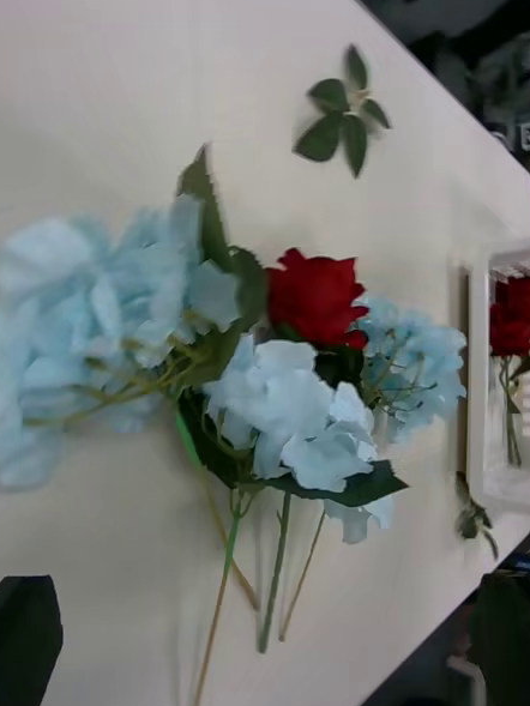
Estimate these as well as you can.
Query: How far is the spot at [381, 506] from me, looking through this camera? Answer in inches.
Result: 11.5
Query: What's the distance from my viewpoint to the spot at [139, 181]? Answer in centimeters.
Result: 29.6
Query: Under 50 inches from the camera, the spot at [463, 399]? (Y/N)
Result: Y
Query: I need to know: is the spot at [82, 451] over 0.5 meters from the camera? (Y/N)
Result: N
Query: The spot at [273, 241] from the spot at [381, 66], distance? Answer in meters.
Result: 0.285
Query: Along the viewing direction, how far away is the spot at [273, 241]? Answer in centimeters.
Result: 38.5
